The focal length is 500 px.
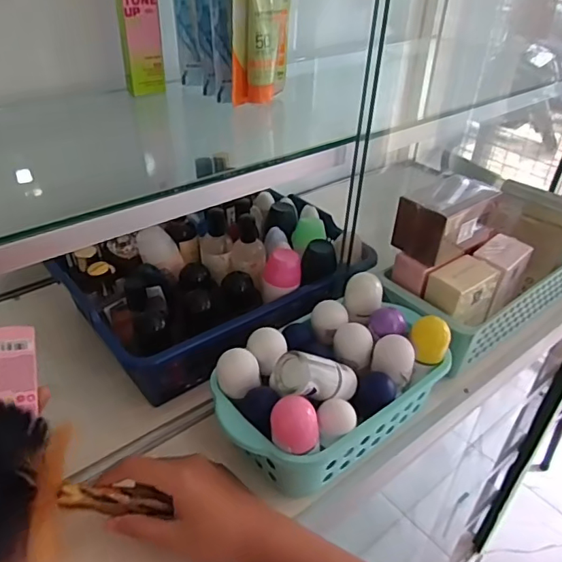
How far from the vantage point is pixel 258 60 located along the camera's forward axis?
0.54m

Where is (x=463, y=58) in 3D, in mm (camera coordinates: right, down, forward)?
(565, -689, 1585)

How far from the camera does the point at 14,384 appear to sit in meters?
0.41

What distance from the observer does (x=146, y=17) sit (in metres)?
0.55

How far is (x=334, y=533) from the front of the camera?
5.268 ft

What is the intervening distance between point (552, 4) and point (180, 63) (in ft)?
4.07

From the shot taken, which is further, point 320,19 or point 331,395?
point 320,19

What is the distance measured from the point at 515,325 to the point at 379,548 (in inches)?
47.37

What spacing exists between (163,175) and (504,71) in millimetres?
1387

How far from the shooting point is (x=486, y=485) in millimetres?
1199

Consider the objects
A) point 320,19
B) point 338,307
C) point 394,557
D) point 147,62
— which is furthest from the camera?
point 394,557

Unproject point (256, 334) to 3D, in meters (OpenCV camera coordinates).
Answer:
(-0.024, 0.052, 0.488)

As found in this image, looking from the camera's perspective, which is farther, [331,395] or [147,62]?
[147,62]

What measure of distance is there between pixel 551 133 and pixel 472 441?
3.375 ft

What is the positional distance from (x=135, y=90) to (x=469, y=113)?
147.5cm

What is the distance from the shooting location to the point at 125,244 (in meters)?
0.60

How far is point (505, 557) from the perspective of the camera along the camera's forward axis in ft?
4.43

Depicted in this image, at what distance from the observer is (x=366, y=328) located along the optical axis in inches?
19.50

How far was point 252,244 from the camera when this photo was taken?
0.59 m

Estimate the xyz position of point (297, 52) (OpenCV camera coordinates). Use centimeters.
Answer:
(3.8, -52.7, 118.0)

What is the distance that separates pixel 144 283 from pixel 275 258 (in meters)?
0.15

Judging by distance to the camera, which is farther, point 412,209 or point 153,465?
point 412,209

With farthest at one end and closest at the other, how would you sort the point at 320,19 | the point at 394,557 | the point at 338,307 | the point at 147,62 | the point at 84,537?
the point at 394,557
the point at 320,19
the point at 147,62
the point at 338,307
the point at 84,537
